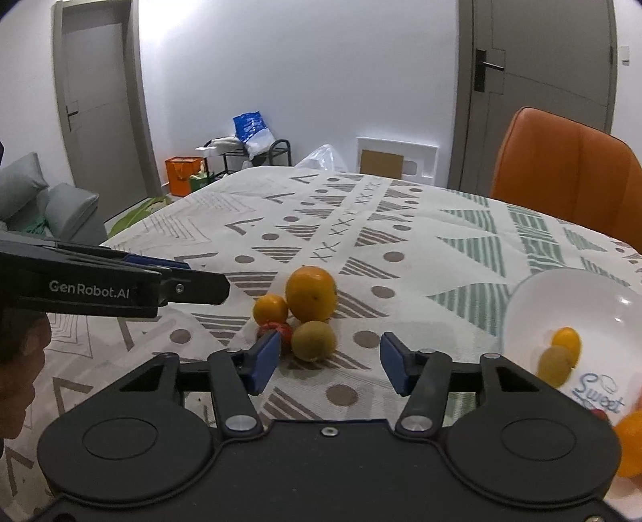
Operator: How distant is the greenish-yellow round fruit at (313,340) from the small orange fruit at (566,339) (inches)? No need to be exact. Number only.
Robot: 7
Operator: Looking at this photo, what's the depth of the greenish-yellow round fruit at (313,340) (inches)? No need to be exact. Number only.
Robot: 7
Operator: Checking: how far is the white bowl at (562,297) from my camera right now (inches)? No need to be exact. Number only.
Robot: 7
